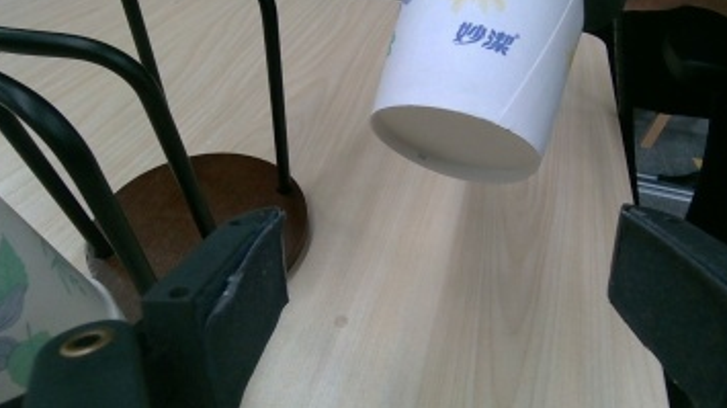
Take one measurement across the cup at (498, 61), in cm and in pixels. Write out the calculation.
True size ≈ 5.1 cm
Opposite edges: (393, 33), (565, 79)
Apparent size = √((565 − 393)² + (79 − 33)²) = 178 px
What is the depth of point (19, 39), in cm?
11.7
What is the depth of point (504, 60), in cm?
11.3
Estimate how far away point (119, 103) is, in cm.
31.3
